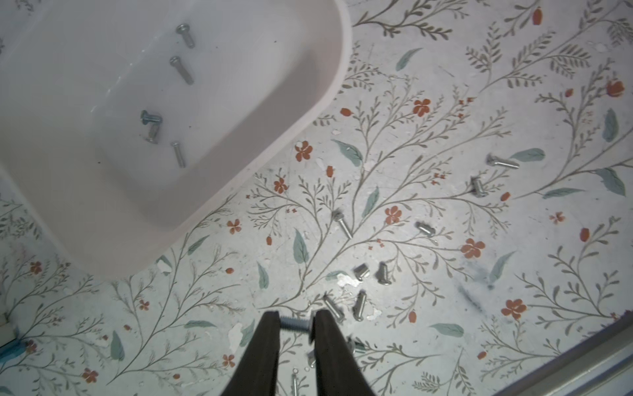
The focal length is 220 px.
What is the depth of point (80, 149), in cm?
19.9
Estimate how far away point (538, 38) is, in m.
0.170
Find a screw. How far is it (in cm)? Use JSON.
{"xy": [361, 299], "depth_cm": 20.2}
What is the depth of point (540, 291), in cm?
19.1
